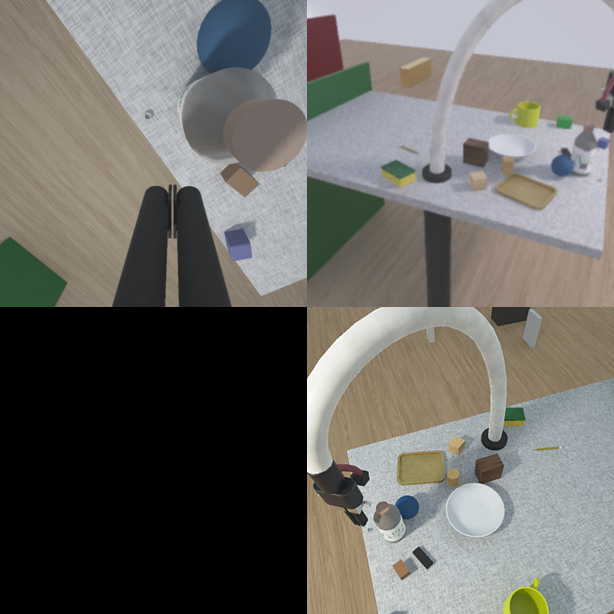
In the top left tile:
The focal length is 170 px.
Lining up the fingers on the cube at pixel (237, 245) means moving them 0.097 m to the right and 0.157 m down.
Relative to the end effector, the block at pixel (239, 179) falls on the right.
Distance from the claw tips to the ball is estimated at 0.137 m.
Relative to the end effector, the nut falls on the left.
